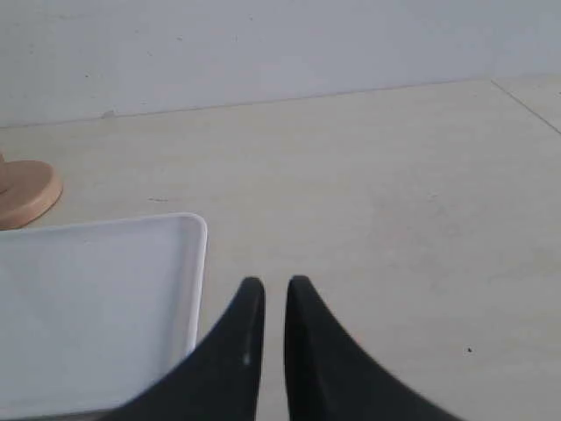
> Find the tabletop. Give the pixel, then the depth in mm. Write "none" for anything that's not in the picture.
526,103, 595mm
> Quick one: depth of point 506,231? Answer in mm.
Roughly 390mm.
> How far is point 110,79 to point 323,224? Answer in mm.
Roughly 405mm.
